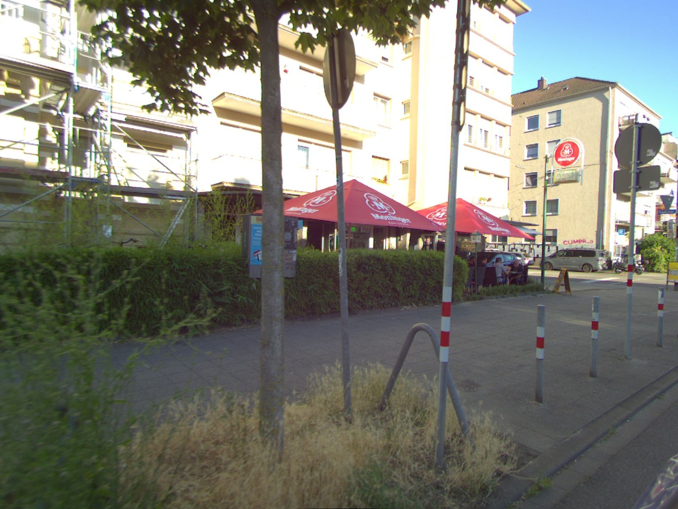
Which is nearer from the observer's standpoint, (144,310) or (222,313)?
(144,310)

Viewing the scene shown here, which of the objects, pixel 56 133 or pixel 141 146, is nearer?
pixel 56 133

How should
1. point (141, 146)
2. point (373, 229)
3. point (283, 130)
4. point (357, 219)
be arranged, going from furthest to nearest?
point (373, 229)
point (141, 146)
point (357, 219)
point (283, 130)

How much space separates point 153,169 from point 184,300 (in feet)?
27.9

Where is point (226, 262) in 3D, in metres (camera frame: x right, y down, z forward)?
(-1.79, 0.12, 6.77)

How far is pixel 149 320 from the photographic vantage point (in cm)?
607

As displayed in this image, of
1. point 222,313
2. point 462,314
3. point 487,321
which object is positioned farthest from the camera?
point 462,314

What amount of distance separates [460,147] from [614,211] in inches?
1599

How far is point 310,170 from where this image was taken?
15357mm

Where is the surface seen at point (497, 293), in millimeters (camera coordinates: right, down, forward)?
(4522, 1080, 11921)

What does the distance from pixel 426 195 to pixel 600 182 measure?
1052 inches

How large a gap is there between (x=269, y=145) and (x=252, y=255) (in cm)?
455

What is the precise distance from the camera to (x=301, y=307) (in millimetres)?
7771

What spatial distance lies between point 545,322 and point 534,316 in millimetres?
727

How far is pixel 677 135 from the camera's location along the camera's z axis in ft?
168

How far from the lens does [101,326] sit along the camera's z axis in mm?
5730

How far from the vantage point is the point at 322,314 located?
801 cm

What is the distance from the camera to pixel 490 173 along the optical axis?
73.1ft

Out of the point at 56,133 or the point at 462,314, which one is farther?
the point at 56,133

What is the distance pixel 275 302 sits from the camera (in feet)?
24.0

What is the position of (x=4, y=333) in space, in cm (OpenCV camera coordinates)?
(-400, 90, 511)

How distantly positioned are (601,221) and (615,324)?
111ft

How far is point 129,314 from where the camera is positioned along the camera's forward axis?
601cm
